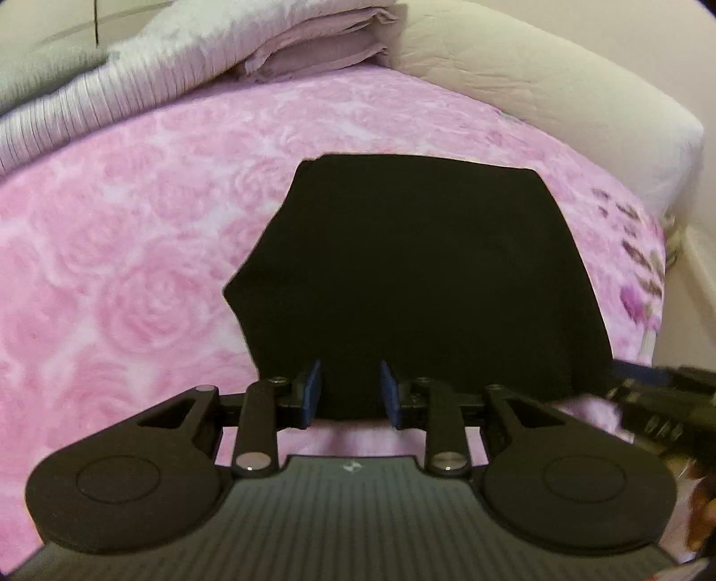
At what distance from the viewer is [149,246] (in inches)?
10.68

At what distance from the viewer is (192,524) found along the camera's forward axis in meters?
0.041

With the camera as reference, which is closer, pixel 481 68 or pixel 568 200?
pixel 568 200

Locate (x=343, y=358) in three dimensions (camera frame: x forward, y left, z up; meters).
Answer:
(0.179, 0.004, -0.039)

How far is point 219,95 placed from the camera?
0.553 metres

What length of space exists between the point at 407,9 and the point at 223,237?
0.876 metres

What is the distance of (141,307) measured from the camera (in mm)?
226

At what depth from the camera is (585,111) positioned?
517 millimetres

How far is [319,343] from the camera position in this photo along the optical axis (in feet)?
0.604

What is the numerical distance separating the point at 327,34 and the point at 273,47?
0.164 meters

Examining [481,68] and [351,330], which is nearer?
[351,330]

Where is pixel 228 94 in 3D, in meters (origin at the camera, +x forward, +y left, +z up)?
(0.560, 0.249, 0.389)

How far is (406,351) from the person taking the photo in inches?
7.13

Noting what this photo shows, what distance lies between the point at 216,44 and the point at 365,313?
2.064ft

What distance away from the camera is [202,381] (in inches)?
7.52

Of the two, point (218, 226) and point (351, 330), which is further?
point (218, 226)

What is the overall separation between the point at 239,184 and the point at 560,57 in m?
0.734
